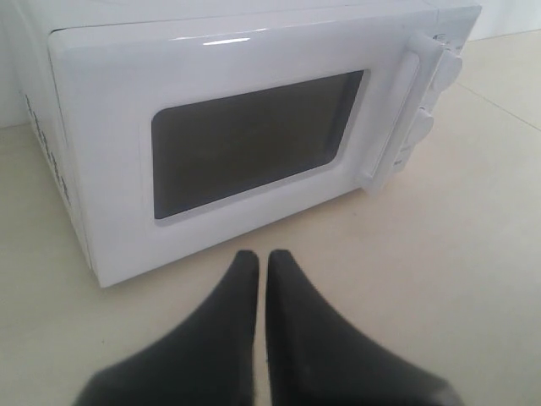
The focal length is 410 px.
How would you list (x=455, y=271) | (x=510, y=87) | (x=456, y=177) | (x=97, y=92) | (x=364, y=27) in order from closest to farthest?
(x=97, y=92) < (x=364, y=27) < (x=455, y=271) < (x=456, y=177) < (x=510, y=87)

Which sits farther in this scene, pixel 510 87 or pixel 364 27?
pixel 510 87

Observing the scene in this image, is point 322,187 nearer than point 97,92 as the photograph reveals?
No

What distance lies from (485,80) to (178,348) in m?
1.04

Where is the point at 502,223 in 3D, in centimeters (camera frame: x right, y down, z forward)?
(31.9, 5.4, 57.3)

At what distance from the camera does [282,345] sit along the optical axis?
6.5cm

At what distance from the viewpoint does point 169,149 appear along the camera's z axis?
0.34 metres

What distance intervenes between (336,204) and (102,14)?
0.37 meters

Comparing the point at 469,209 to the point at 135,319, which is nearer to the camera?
the point at 135,319

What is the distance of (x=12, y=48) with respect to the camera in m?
0.46

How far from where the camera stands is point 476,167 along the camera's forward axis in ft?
2.19

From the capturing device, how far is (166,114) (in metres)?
0.31

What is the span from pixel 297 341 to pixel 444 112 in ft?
2.66

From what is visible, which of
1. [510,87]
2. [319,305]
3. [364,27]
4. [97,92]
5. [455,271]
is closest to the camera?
[319,305]

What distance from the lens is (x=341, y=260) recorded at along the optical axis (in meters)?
0.48

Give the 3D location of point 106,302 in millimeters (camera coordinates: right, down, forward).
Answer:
(-156, 114, 404)

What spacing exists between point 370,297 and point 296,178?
0.498 feet

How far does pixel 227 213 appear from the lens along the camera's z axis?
17.23 inches

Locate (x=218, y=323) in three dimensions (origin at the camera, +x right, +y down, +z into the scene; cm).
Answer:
(-0.9, 2.5, 7.5)

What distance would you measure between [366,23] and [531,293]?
0.37 m

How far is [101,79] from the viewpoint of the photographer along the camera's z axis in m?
0.26

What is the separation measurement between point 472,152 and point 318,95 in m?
0.43

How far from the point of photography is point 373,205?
0.56 metres
